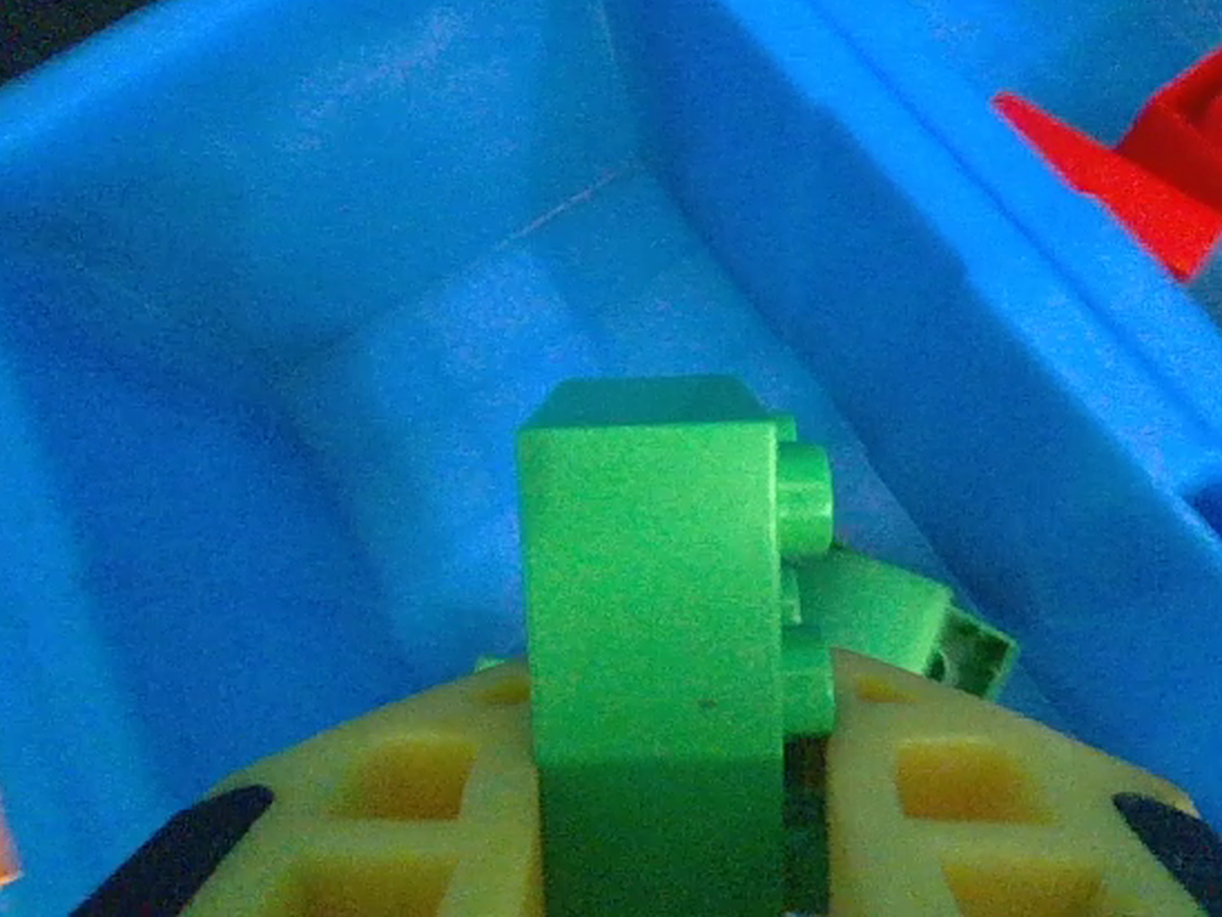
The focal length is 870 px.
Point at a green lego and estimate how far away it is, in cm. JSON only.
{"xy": [670, 494], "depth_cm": 6.5}
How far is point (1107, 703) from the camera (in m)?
0.167
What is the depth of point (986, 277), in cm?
12.4
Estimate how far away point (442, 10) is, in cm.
17.6
